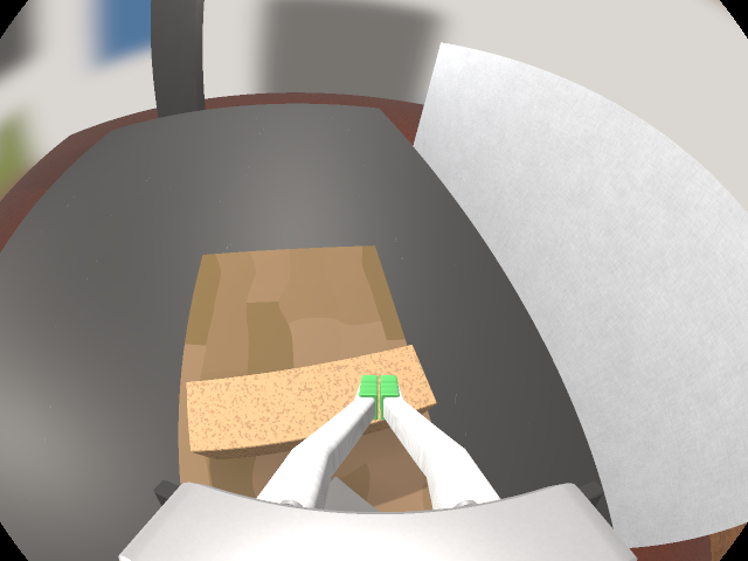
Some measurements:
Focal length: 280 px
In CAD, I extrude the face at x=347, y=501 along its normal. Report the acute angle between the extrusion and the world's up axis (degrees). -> 0°
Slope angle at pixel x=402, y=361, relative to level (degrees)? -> 0°
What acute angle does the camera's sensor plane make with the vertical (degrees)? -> 48°
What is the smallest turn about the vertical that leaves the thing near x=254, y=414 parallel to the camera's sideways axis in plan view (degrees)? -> 18°
